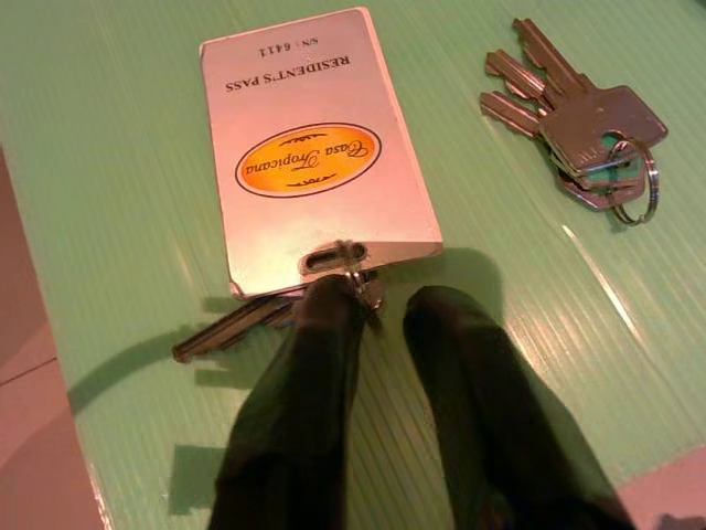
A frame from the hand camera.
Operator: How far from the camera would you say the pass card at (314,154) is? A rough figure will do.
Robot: 5 inches
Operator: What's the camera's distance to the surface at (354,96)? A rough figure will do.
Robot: 5 inches
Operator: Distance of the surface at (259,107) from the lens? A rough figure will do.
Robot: 5 inches
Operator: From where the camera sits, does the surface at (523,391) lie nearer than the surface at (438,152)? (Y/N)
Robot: Y
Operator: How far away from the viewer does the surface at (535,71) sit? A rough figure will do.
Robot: 5 inches
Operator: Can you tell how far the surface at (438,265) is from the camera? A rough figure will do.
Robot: 5 inches
